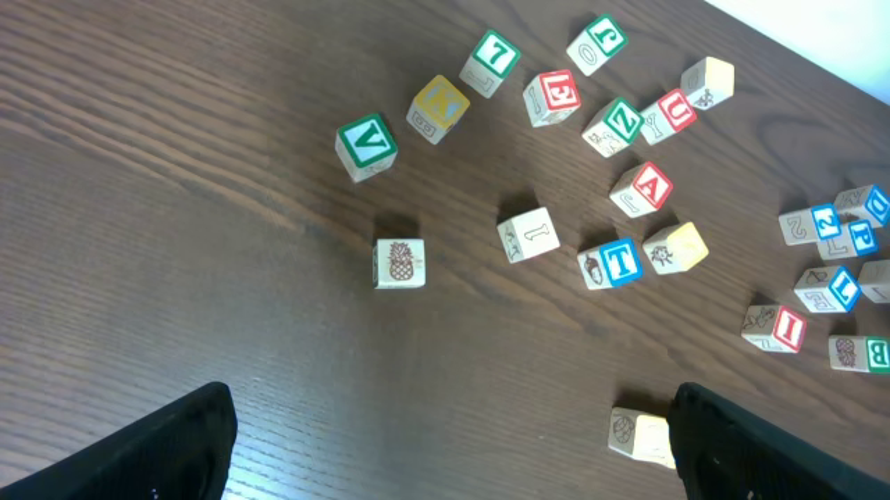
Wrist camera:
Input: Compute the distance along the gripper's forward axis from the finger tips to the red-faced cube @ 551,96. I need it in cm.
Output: 28.3 cm in the pointing direction.
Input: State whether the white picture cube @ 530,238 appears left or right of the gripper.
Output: Right.
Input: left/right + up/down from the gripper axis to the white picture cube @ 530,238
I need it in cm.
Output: The gripper should go 5.7 cm right and 5.8 cm down.
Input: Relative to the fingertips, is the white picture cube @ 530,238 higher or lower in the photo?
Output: The white picture cube @ 530,238 is higher in the photo.
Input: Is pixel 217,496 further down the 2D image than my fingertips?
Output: Yes.
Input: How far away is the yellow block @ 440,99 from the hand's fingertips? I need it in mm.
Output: Close to 256 mm.
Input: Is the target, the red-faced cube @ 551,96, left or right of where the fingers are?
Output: For the red-faced cube @ 551,96, it's right.
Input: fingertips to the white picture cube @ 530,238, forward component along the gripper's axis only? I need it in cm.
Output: 21.6 cm ahead.
